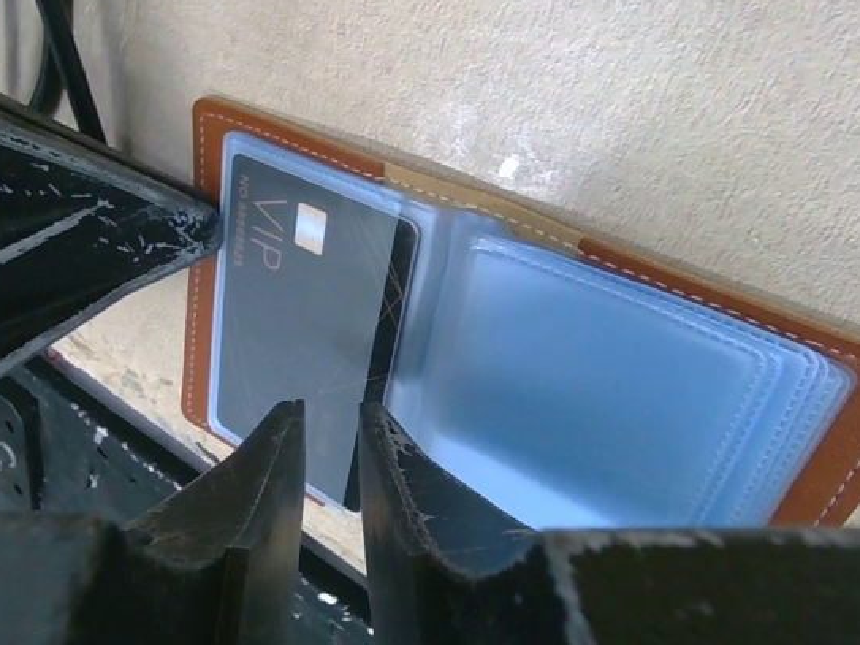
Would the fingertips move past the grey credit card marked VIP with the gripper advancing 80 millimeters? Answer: Yes
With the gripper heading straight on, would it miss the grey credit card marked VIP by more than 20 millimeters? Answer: No
